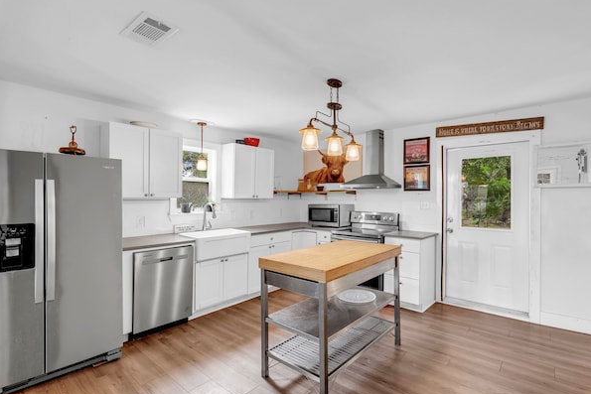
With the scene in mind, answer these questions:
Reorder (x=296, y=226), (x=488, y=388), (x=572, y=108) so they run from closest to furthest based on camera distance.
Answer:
1. (x=488, y=388)
2. (x=572, y=108)
3. (x=296, y=226)

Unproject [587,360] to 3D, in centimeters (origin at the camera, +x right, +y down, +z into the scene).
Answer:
(247, 139, 261)

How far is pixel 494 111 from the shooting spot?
142 inches

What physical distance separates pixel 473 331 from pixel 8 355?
12.9ft

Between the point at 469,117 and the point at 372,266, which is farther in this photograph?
the point at 469,117

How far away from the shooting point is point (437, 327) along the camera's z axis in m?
3.29

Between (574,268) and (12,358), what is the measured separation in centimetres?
496

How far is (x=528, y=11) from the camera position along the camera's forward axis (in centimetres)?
170

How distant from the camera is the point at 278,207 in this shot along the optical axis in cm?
542

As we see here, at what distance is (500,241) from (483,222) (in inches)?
11.0

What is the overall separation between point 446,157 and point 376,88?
5.87 ft

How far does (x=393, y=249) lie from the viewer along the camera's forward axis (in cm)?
276

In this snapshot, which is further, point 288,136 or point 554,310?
point 288,136

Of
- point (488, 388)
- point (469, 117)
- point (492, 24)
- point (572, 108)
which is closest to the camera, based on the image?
point (492, 24)

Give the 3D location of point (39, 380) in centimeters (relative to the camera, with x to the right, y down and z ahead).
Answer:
(-188, 135, 231)

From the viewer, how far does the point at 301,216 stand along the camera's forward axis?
5.80m

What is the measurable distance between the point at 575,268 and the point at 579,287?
191 millimetres

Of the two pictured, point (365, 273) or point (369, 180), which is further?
point (369, 180)

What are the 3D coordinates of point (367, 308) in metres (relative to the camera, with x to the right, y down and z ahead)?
(0.59, 0.92, 2.58)

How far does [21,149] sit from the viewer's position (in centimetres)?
293

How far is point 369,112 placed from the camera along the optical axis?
3658mm

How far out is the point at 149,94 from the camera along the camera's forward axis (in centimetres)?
309

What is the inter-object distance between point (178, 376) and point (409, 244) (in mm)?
2794
